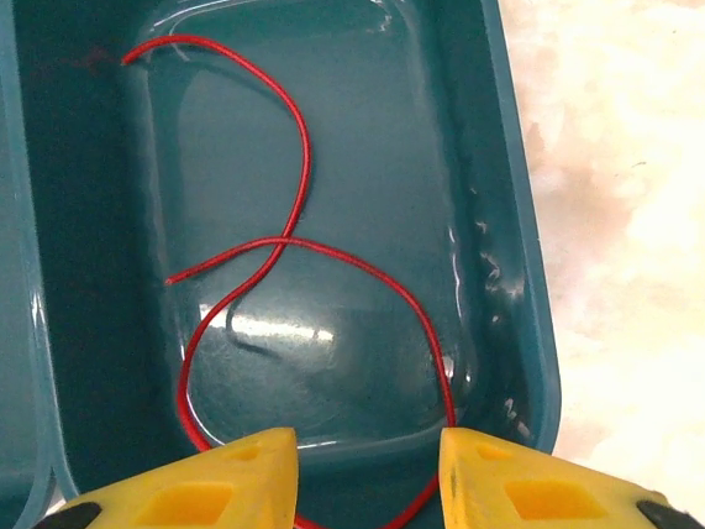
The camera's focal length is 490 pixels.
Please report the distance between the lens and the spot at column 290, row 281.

8.6in

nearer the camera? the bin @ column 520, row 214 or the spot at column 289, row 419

The bin @ column 520, row 214

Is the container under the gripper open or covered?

Open at the top

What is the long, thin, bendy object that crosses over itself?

A cord or cable

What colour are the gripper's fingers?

The gripper's fingers are yellow.

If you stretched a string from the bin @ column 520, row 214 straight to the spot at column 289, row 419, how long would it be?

5.2in

